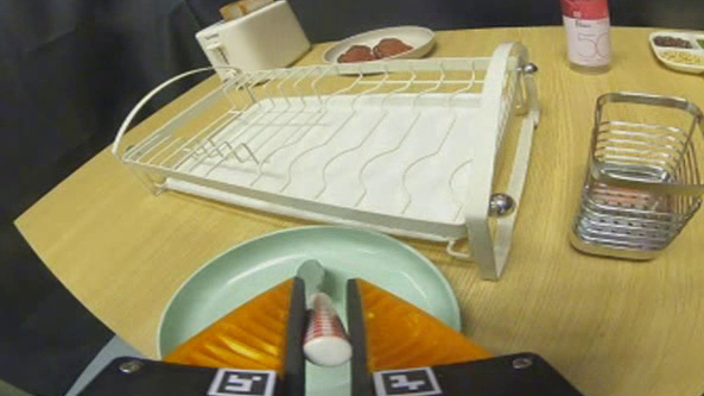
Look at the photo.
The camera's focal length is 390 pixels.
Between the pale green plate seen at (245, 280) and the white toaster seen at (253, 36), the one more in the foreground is the pale green plate.
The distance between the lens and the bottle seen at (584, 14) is 34 centimetres.
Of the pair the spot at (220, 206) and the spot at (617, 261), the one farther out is the spot at (220, 206).
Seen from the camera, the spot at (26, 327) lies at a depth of 84 centimetres.
